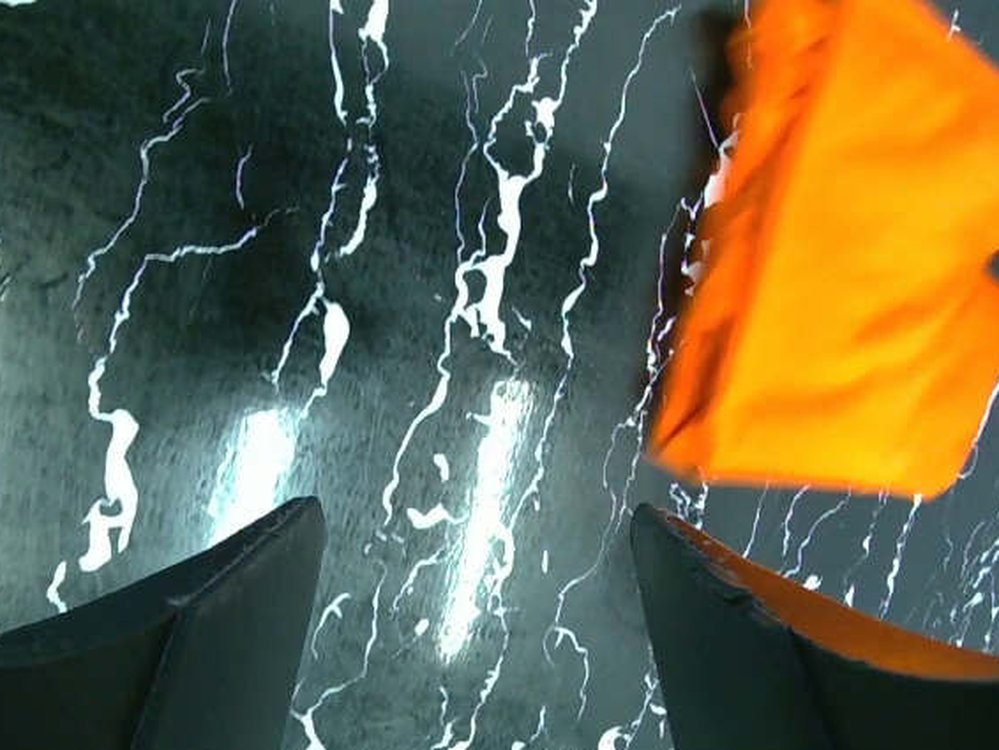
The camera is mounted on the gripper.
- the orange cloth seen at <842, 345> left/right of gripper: right
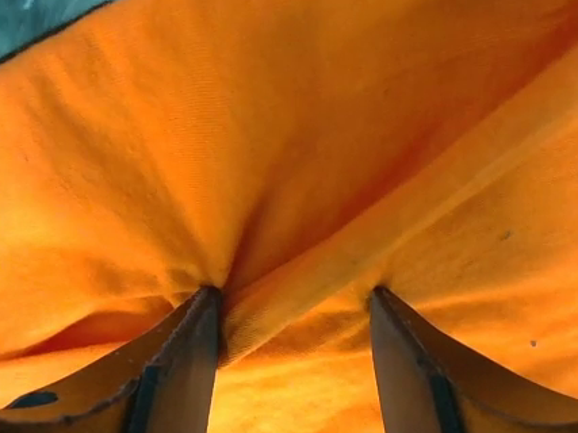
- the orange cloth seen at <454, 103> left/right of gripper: right
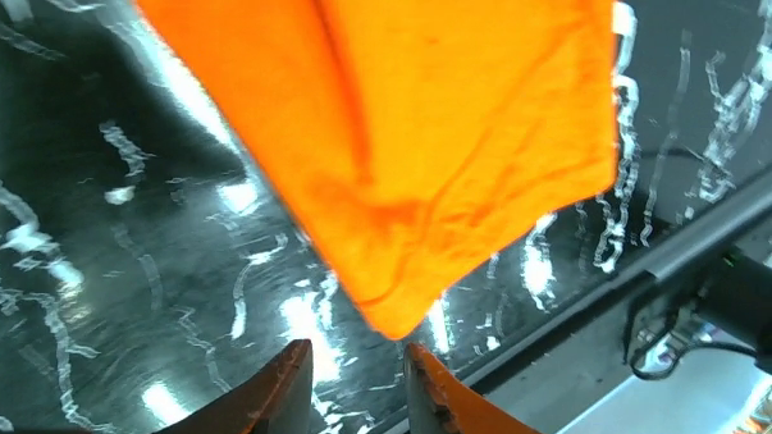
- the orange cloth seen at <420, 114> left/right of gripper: right
